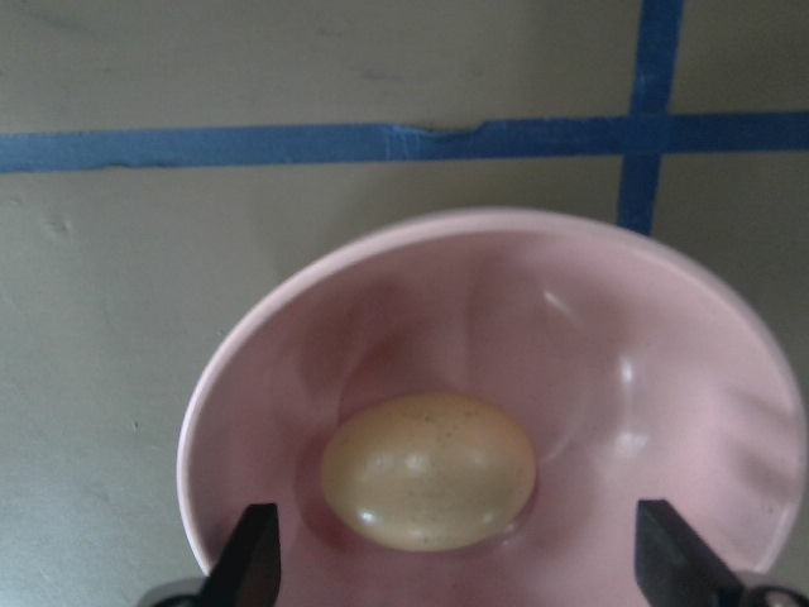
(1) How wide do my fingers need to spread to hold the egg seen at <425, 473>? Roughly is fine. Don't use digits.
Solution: four centimetres
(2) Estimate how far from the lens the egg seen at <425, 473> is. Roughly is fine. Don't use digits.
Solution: fifteen centimetres
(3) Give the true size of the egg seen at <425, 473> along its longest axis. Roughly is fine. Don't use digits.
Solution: six centimetres
